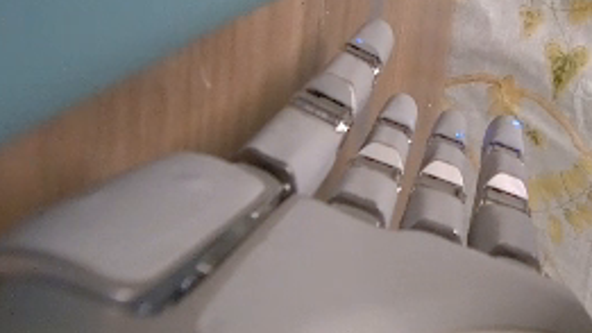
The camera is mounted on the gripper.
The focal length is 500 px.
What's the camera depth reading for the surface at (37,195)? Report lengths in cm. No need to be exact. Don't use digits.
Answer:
Eleven centimetres
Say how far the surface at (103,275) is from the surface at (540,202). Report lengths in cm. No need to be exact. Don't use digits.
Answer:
Fifty-one centimetres
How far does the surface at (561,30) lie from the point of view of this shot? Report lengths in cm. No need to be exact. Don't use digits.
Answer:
Forty-four centimetres
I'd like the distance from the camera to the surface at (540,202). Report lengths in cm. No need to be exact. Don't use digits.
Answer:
Forty-nine centimetres
